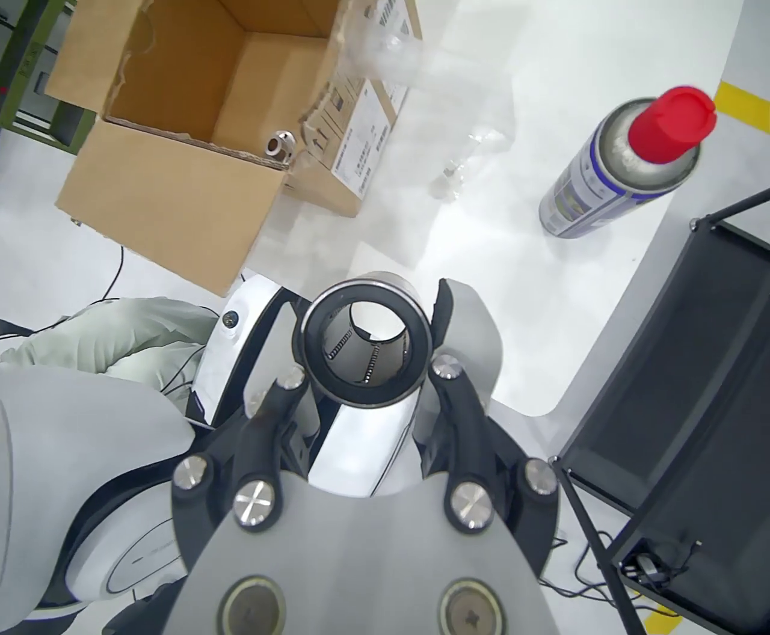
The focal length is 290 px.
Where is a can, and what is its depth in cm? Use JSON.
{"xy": [608, 179], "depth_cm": 17.3}
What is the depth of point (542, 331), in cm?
32.7
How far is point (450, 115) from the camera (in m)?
0.354
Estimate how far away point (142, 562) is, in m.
0.287
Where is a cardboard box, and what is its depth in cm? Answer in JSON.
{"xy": [190, 86], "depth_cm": 40.1}
